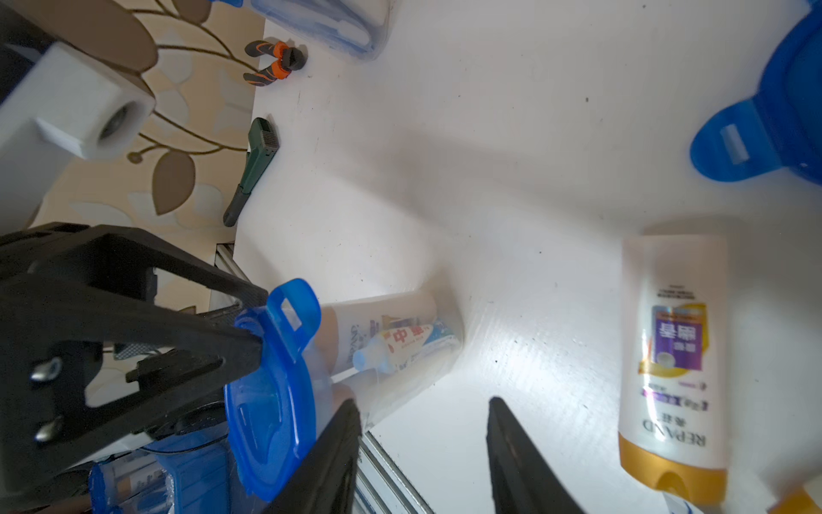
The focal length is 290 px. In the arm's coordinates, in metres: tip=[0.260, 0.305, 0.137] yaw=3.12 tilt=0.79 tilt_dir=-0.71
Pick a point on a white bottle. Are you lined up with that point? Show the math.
White bottle: pixel (382, 324)
Going straight down, the gripper lands at: (535, 333)
Gap right in the picture ≈ -0.074 m
Gap up in the picture ≈ 0.007 m
Picture right, in the arm's axes = (cos(yaw), sin(yaw)) = (cos(3.12), sin(3.12)) = (-1.000, 0.022)
Picture up, in the arm's axes = (-sin(yaw), cos(yaw)) = (-0.022, -1.000)
Move = gap right * picture right + gap up * picture up = -0.074 * (-1.000, 0.022) + 0.007 * (-0.022, -1.000) = (0.074, -0.009) m
Target = tip + move = (0.260, 0.305) + (0.074, -0.009) = (0.334, 0.296) m
Distance to move = sqrt(0.074^2 + (-0.009)^2) = 0.075 m
Lined up (within 0.02 m)? 0.075 >= 0.02, so no
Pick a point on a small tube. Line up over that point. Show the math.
Small tube: pixel (403, 348)
Going straight down, the gripper lands at: (535, 333)
Gap right in the picture ≈ -0.064 m
Gap up in the picture ≈ -0.007 m
Picture right, in the arm's axes = (cos(yaw), sin(yaw)) = (cos(3.12), sin(3.12)) = (-1.000, 0.022)
Picture up, in the arm's axes = (-sin(yaw), cos(yaw)) = (-0.022, -1.000)
Move = gap right * picture right + gap up * picture up = -0.064 * (-1.000, 0.022) + (-0.007) * (-0.022, -1.000) = (0.064, 0.006) m
Target = tip + move = (0.260, 0.305) + (0.064, 0.006) = (0.324, 0.311) m
Distance to move = sqrt(0.064^2 + 0.006^2) = 0.064 m
Lined up before the move (within 0.02 m)? 0.064 >= 0.02, so no
